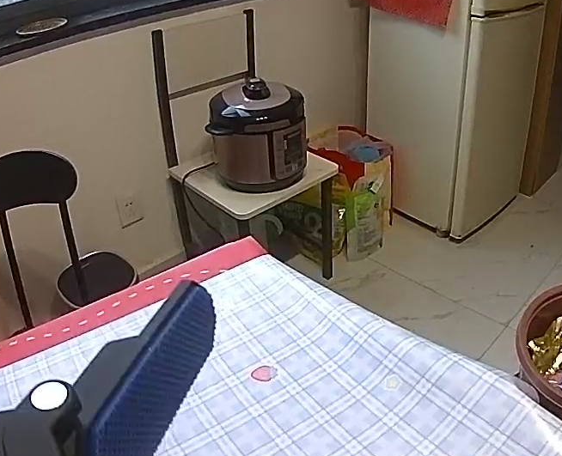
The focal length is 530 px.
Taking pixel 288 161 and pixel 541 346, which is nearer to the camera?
pixel 541 346

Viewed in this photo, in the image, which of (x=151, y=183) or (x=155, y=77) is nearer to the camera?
(x=155, y=77)

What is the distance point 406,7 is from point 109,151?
105.3 cm

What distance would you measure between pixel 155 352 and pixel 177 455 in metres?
0.474

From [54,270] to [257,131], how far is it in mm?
755

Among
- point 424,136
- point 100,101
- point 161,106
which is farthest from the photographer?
point 424,136

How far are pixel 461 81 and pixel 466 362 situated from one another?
1261 millimetres

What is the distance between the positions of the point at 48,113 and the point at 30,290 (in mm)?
514

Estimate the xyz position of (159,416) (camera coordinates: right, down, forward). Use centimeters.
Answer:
(-2.6, 3.8, 10.2)

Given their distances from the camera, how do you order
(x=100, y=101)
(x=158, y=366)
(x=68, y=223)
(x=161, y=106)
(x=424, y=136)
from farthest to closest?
(x=424, y=136)
(x=161, y=106)
(x=100, y=101)
(x=68, y=223)
(x=158, y=366)

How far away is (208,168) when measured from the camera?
1627mm

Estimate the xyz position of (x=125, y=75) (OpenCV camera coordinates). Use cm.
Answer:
(-46.2, -40.8, 143.2)

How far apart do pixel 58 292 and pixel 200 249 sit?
0.530 metres

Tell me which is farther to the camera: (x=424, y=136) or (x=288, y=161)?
(x=424, y=136)

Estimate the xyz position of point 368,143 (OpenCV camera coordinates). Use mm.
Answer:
(328, -318, 1972)

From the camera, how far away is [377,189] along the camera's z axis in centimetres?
178.0

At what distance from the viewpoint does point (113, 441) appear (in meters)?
0.085

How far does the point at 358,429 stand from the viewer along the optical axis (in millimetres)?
522

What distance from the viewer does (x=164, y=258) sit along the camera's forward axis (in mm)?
1817

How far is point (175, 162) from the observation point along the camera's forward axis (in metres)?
1.670

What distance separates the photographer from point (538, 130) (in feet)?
6.419

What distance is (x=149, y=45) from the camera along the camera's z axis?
144.2 cm

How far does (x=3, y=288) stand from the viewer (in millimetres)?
1398
